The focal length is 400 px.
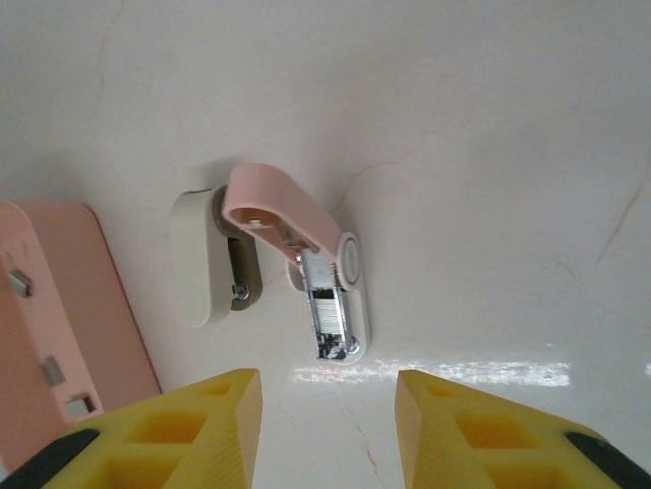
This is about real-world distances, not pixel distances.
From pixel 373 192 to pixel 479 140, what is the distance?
0.158 ft

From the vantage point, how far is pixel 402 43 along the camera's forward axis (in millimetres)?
162

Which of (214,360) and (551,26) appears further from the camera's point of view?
(214,360)

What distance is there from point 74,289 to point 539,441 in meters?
0.24

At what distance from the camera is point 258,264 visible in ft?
0.69

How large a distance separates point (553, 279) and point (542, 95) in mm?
71

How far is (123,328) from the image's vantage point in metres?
0.24

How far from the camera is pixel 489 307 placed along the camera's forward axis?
0.555 feet

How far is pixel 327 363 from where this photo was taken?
207 mm

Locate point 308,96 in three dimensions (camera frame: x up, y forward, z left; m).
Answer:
(0.068, 0.183, 0.007)

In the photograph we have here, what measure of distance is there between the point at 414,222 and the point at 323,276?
0.05m

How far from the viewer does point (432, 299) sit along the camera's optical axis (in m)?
0.18

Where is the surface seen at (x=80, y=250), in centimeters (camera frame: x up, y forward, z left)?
(-0.3, 23.9, 14.6)

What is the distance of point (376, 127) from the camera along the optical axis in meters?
0.17

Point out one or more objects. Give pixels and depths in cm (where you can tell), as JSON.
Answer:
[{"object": "stapler", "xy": [294, 212], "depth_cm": 13.6}, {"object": "pink tray", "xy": [60, 316]}]

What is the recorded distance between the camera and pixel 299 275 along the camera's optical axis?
0.19 m

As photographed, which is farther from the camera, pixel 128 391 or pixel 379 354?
pixel 128 391

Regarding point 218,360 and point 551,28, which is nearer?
point 551,28
